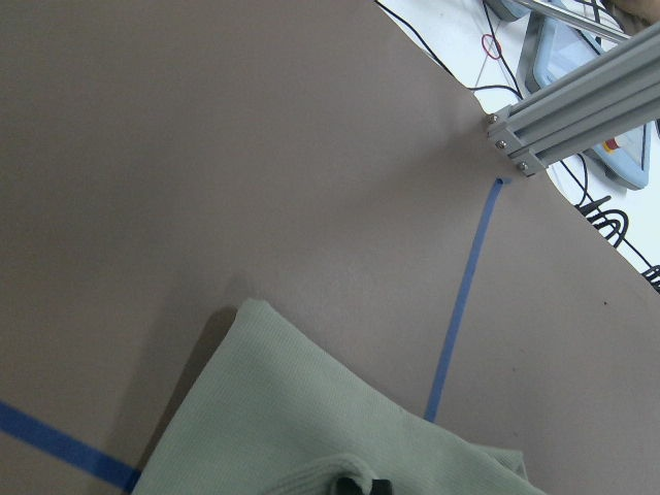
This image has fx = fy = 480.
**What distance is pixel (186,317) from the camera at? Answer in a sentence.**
From the viewpoint of this photo, pixel (186,317) is 10.4 inches away.

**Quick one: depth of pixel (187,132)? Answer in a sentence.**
Seen from the camera, pixel (187,132) lies at a depth of 11.6 inches.

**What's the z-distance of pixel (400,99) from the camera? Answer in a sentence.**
The distance between the camera and pixel (400,99) comes out to 16.2 inches.

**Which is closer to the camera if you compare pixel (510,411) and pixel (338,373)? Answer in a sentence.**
Checking pixel (510,411) against pixel (338,373), the one with less depth is pixel (338,373).

